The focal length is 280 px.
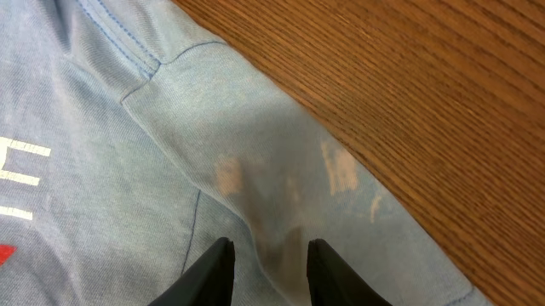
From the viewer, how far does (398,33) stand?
5.36 inches

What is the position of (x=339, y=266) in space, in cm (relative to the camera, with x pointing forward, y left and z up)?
(7.1, -1.8, -3.0)

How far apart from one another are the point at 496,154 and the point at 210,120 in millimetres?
138

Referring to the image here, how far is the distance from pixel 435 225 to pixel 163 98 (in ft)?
0.450

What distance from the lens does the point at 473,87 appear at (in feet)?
0.447

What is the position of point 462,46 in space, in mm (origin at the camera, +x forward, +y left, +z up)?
(138, -97, 53)

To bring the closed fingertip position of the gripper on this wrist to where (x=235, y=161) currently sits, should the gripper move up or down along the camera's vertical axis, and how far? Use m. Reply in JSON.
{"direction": "up", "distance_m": 0.031}

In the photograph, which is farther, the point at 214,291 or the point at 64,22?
the point at 64,22

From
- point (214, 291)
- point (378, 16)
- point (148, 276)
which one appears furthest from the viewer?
point (378, 16)

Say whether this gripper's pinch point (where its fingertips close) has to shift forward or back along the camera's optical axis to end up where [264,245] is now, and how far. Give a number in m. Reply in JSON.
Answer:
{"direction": "forward", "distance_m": 0.022}

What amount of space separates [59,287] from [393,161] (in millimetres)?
154

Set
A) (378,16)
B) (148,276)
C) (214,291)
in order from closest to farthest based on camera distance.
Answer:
(214,291) < (148,276) < (378,16)

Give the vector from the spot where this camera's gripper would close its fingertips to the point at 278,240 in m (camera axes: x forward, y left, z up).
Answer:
(0.024, -0.004, -0.003)

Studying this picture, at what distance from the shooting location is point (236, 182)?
0.117m

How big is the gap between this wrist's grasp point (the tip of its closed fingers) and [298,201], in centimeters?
3.2

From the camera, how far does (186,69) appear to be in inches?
4.60

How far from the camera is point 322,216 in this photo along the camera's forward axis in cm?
12.2

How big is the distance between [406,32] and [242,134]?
0.097m

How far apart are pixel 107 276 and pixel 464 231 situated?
0.528ft

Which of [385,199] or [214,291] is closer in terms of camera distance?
[214,291]

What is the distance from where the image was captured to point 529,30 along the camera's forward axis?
0.459 feet

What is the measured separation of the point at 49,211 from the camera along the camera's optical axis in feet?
0.379

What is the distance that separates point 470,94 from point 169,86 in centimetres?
14.4

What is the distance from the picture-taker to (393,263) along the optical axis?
0.402 ft

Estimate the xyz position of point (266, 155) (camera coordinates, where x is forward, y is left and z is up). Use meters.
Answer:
(0.120, 0.002, -0.002)

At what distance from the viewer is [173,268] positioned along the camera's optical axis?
115 mm
